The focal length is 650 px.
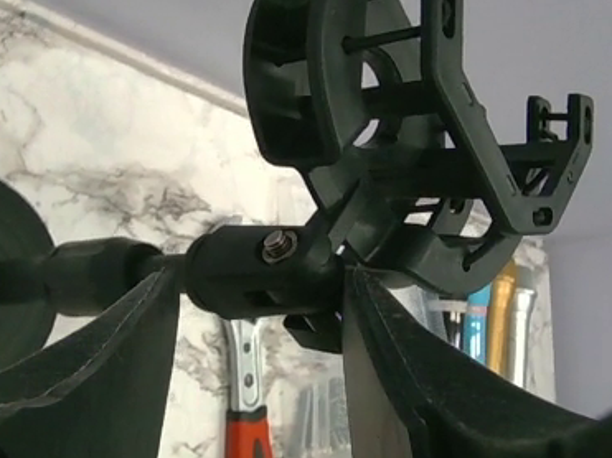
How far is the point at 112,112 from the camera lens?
0.362 metres

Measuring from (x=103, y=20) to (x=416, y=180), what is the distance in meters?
0.258

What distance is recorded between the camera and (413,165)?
0.167 metres

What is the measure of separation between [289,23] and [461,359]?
100mm

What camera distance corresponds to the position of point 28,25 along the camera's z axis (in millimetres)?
326

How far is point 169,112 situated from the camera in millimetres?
397

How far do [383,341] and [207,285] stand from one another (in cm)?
7.6

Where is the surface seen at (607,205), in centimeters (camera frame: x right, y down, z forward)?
(33.9, -2.7, 73.2)

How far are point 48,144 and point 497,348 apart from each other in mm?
517

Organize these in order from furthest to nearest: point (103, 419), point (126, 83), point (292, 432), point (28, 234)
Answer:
point (292, 432), point (126, 83), point (28, 234), point (103, 419)

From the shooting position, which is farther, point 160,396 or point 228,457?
point 228,457

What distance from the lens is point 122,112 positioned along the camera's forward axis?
36.9cm

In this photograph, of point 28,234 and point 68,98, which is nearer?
point 28,234

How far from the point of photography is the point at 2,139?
309mm

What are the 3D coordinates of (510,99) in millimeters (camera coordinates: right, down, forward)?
(143, -91, 452)

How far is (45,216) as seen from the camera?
0.324 metres

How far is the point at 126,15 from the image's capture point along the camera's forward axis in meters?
0.350

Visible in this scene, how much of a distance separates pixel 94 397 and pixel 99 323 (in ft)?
0.079

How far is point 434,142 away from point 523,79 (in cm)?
28.8

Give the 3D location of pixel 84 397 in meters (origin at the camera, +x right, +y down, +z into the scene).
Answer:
(-0.028, 0.022, 0.082)

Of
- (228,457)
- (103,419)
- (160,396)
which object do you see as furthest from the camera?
(228,457)

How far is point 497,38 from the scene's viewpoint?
1.214 ft
